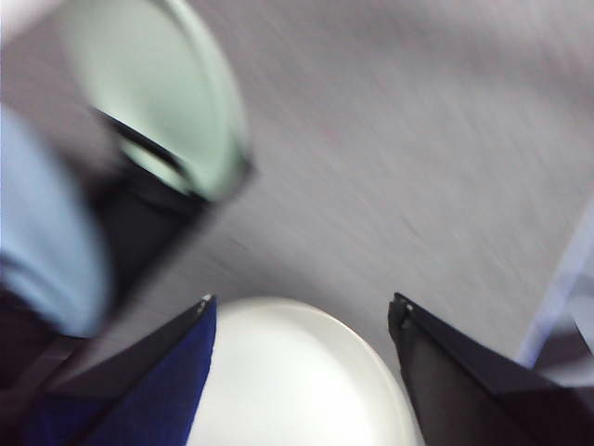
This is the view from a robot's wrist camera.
### how far away is the spot at pixel (39, 57) from the camera in this shot
In cm, please.
~62.5 centimetres.

### Which of these two is further from the camera: the spot at pixel (93, 210), the spot at pixel (510, 22)?
The spot at pixel (510, 22).

### distance from camera to the spot at pixel (510, 177)? In cm, please.
~42.0 centimetres.

### In this picture, how far from the camera is the spot at pixel (119, 366)? In cm, please.
~8.8 centimetres.

